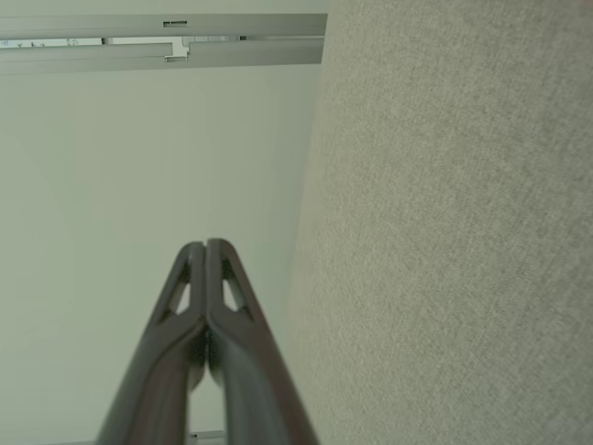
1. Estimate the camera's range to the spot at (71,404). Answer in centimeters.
102.9
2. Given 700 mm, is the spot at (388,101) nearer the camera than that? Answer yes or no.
Yes
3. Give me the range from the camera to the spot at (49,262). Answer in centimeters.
80.2
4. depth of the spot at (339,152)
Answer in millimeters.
348
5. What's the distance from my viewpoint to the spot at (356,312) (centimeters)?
32.6
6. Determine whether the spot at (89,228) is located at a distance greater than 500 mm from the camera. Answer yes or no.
Yes
